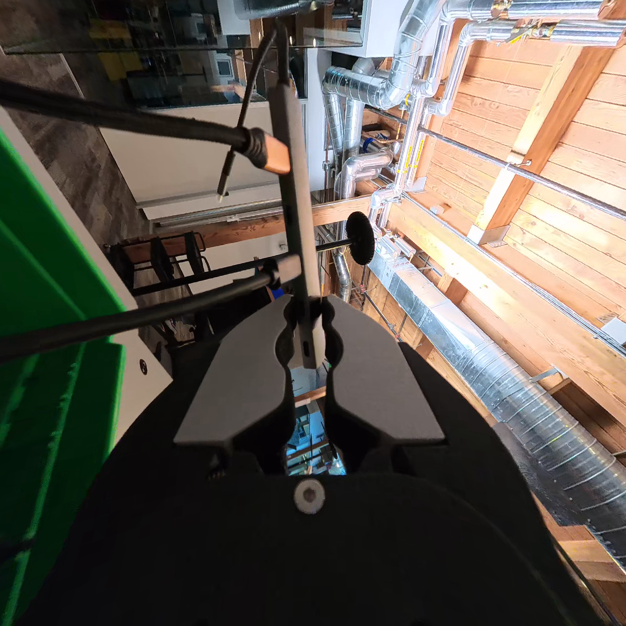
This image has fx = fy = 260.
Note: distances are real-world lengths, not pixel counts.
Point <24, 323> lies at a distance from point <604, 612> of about three hundred ninety-four centimetres.
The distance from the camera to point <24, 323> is eighteen centimetres.
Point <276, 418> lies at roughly seven centimetres from the camera.
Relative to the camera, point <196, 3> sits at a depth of three hundred twenty centimetres.
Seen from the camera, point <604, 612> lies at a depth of two hundred eight centimetres.
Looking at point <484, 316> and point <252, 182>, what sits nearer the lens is point <484, 316>.
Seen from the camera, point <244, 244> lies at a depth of four hundred ninety-two centimetres.
